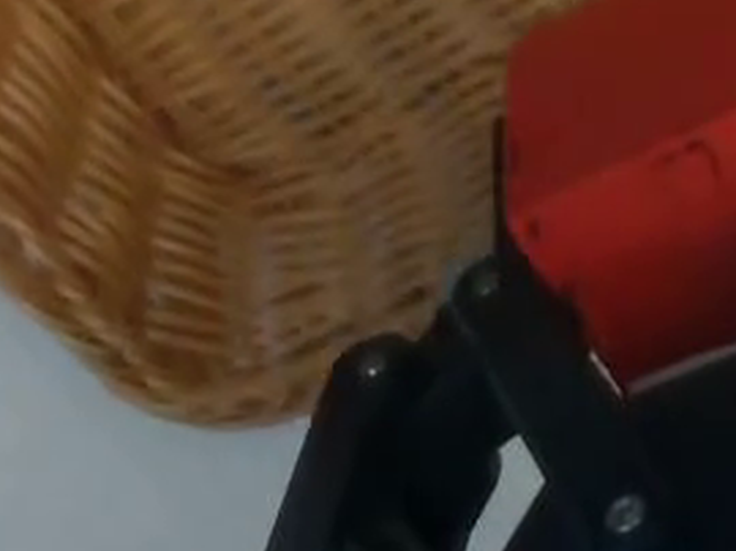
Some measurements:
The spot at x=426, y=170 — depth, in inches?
15in.
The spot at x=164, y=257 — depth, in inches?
15in.
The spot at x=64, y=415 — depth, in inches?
17in.
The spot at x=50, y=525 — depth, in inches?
18in.
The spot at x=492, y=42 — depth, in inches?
15in.
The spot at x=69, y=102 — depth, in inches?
14in.
